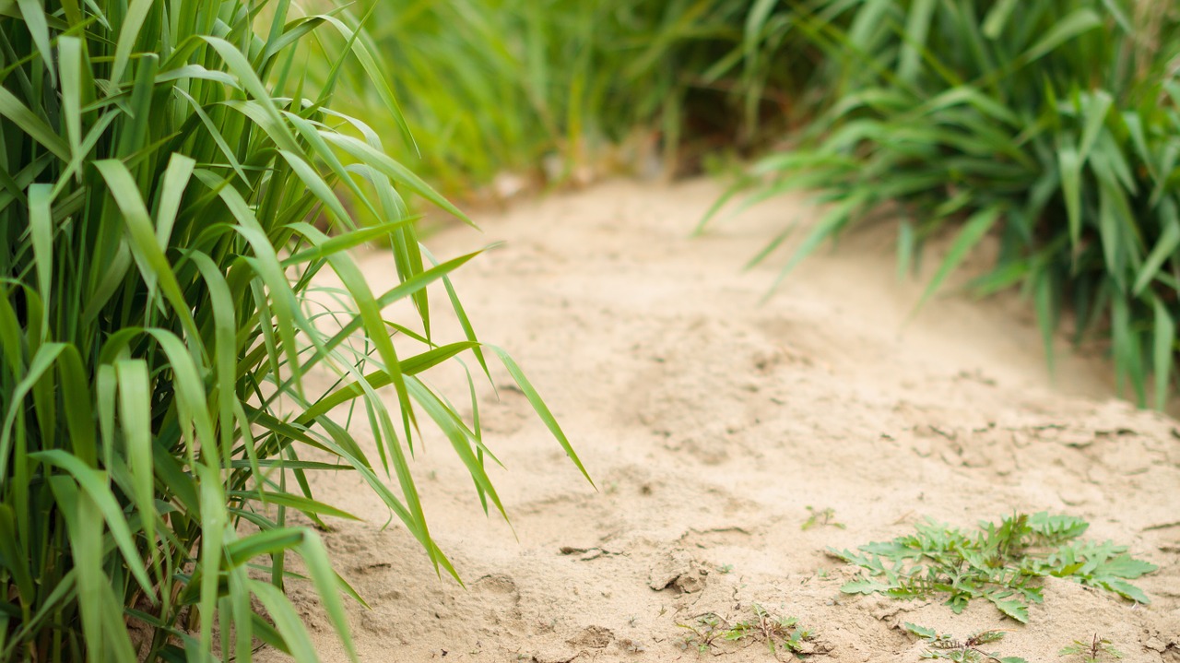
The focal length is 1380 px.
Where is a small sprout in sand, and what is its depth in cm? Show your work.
Pixel: (993, 562)
Opposite edges: (830, 553), (1153, 565)
Size in the image = sqrt((1153 - 830)**2 + (565 - 553)**2) = 323 px
Actual size ~ 18.0 cm
Distance = focal length * actual size / size in the image = 1380 * 18.0 / 323 = 76.9 cm
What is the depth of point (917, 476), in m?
0.887
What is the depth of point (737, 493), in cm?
85.9
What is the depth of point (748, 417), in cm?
95.3
